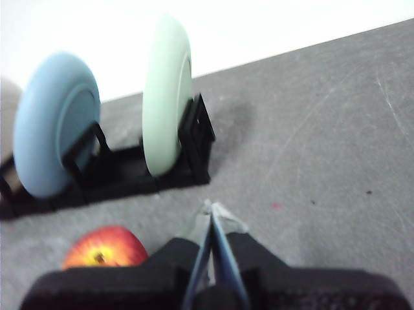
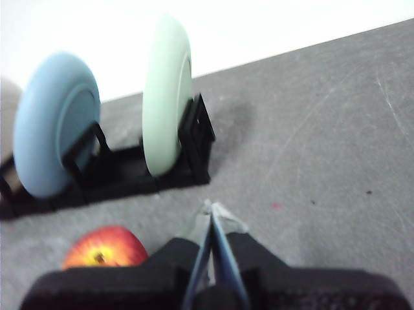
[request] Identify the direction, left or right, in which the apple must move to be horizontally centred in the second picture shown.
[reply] right
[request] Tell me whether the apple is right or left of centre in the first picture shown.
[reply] left
